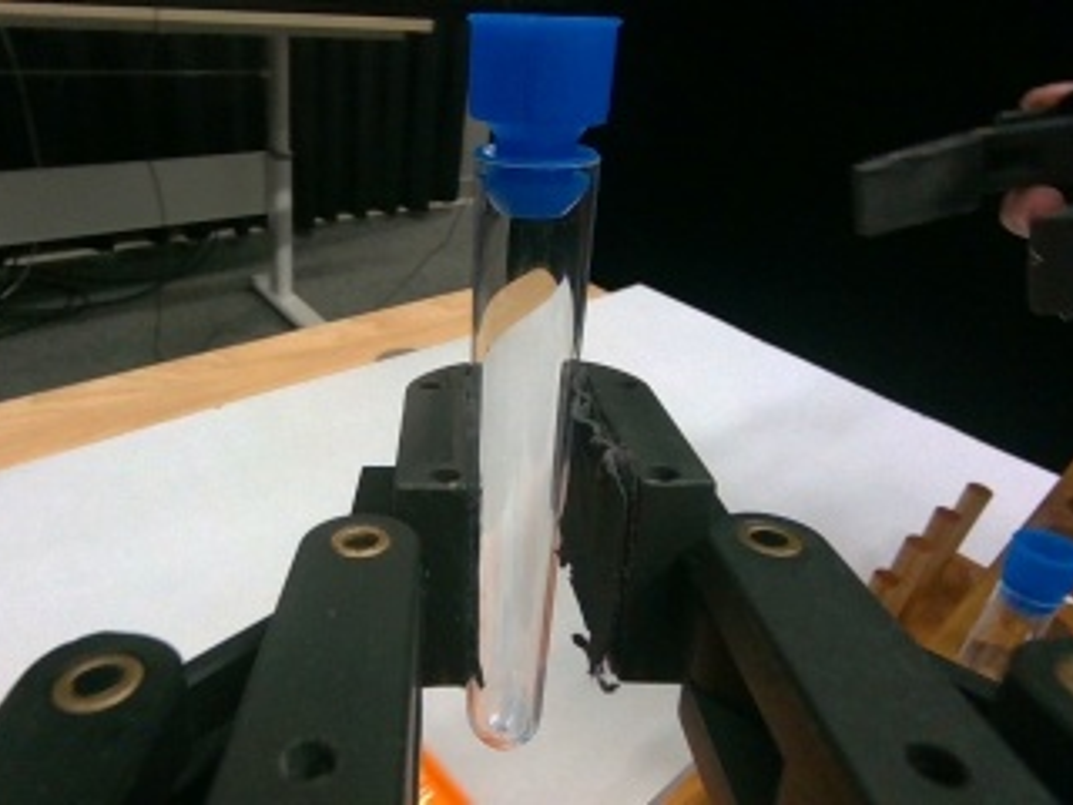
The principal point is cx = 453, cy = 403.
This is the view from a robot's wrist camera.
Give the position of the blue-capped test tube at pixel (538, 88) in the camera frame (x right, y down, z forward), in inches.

(0.3, -1.1, 2.5)

